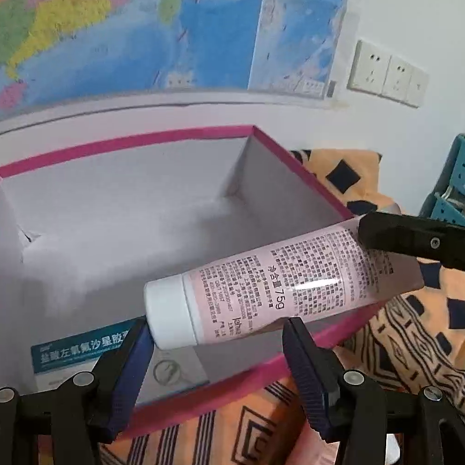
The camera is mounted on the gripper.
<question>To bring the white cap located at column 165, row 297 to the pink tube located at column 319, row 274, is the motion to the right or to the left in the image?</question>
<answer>Right</answer>
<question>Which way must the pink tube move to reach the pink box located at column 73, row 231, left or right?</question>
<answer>Left</answer>
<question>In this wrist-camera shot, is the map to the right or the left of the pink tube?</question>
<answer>Left</answer>
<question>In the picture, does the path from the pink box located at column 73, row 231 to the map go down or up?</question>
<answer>Up</answer>
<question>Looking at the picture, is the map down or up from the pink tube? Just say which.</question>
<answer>Up</answer>
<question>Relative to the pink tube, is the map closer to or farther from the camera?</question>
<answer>Farther</answer>
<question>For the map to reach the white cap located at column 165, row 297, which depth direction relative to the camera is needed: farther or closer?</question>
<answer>Closer</answer>
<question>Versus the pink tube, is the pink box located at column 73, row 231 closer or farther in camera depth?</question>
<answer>Farther</answer>
